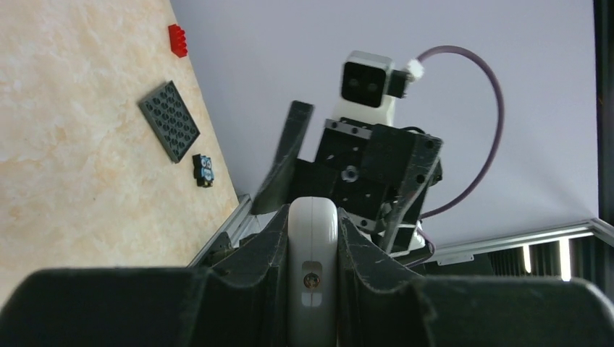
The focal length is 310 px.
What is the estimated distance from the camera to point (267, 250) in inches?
3.63

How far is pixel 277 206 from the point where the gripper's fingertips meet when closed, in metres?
0.124

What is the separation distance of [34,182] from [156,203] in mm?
200

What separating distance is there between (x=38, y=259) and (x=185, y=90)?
1.568 ft

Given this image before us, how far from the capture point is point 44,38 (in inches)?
15.55

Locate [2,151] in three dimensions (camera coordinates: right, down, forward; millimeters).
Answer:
(-321, -23, 322)

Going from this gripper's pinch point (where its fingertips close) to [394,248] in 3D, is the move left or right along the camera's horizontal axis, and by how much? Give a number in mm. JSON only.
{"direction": "right", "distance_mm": 67}

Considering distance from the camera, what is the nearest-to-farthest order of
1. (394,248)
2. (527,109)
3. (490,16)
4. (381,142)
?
(394,248)
(381,142)
(490,16)
(527,109)

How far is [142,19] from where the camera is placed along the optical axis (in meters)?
0.608

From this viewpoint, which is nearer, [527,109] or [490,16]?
[490,16]

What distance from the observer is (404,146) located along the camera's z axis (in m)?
0.276

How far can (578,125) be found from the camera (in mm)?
779

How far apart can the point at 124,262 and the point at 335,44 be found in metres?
0.652

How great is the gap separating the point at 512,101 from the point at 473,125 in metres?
0.106

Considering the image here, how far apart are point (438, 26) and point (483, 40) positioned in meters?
0.113

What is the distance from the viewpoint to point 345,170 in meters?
0.299

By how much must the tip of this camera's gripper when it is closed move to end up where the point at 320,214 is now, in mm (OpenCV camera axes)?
(3, -6, -47)

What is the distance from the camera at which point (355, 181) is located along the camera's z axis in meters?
0.295

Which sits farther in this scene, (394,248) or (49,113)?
(49,113)

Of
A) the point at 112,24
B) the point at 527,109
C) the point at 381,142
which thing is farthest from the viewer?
the point at 527,109

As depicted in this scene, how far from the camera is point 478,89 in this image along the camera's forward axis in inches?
30.57

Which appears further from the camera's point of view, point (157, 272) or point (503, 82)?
point (503, 82)

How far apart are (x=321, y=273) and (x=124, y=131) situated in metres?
0.513

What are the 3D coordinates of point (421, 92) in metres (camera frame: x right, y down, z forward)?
(0.277, -0.207, 0.793)

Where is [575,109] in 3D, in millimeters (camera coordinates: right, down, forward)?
(656, -159, 768)

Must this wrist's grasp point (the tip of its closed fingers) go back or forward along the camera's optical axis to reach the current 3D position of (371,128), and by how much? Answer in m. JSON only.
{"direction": "forward", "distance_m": 0.147}

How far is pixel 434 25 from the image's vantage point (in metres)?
0.745
